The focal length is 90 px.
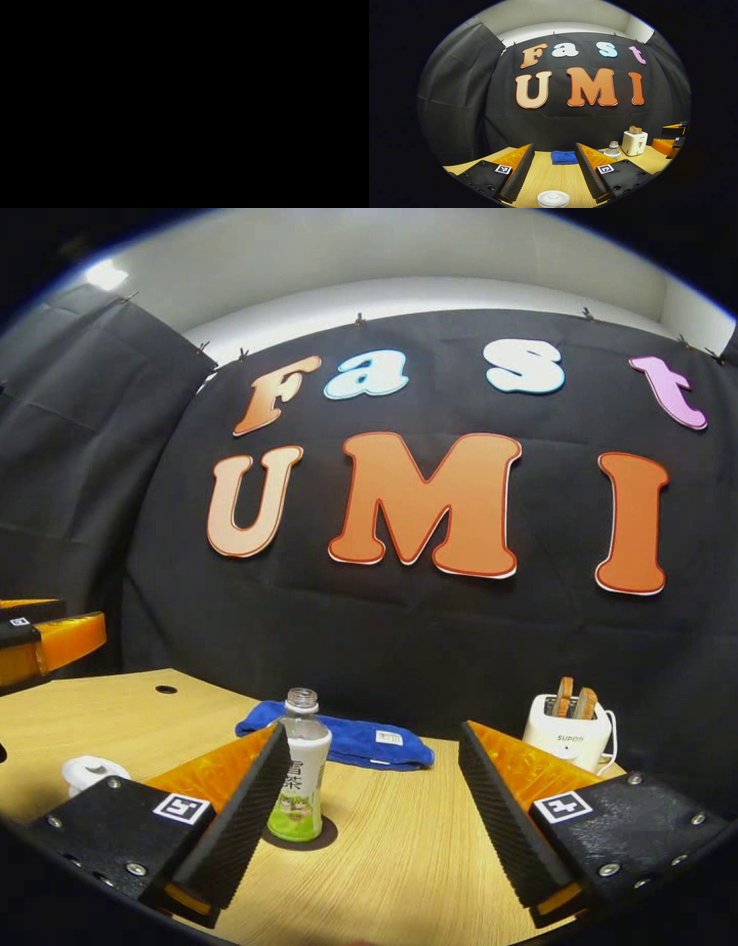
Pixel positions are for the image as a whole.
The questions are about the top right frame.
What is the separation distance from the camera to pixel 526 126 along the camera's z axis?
2.032 feet

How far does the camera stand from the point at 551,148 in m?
0.583

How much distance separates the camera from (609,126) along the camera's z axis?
53.1 cm

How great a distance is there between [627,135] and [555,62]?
79.1 centimetres

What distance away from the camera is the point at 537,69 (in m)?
0.672

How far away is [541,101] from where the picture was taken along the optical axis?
2.024 feet

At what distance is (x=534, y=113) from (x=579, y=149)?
0.526 metres

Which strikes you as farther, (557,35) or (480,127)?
(557,35)

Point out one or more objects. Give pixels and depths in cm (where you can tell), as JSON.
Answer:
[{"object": "water bottle", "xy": [613, 149]}, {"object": "white teacup lid", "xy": [553, 198]}, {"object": "blue cloth", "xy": [564, 157], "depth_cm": 45.2}, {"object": "white toaster", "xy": [634, 139]}, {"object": "wooden table", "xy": [556, 176]}]

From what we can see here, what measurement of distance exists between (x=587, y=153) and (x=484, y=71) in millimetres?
974

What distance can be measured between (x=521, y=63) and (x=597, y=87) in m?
0.667

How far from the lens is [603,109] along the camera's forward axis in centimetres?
54.4

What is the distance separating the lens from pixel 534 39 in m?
0.747

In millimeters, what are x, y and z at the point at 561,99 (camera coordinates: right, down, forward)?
(47, -41, 595)

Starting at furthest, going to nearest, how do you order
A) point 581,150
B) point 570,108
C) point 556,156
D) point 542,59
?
point 542,59 → point 570,108 → point 556,156 → point 581,150

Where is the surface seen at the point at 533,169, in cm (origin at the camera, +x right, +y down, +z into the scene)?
(-10.7, 37.1, 35.7)

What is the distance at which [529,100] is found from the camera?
2.099 feet

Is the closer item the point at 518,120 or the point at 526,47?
the point at 518,120
